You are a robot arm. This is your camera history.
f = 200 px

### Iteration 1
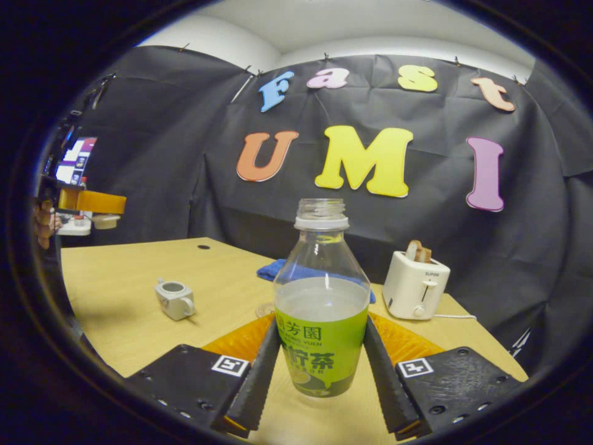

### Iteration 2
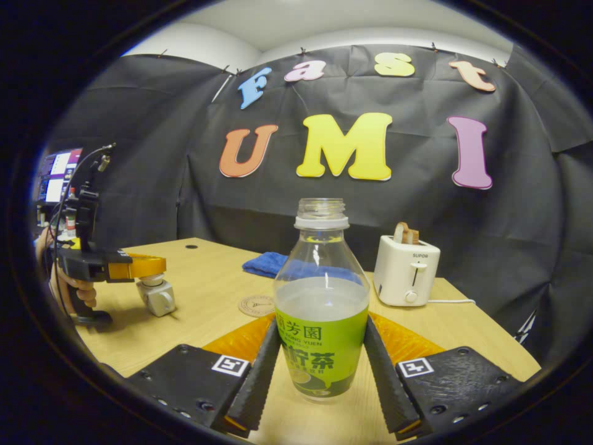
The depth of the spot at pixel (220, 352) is 7.9 centimeters.
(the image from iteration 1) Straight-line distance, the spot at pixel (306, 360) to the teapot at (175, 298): 29.3 centimeters.
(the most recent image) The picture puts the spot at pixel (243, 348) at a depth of 8.7 centimeters.
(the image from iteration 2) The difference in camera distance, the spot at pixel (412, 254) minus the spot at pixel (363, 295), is 25.7 centimeters.
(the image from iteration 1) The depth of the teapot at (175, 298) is 28.1 centimeters.
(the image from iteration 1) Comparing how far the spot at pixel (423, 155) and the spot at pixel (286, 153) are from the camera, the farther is the spot at pixel (286, 153).
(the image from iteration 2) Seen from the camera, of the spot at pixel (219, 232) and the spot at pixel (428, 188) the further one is the spot at pixel (219, 232).
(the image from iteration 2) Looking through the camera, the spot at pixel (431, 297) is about 40.4 centimeters away.
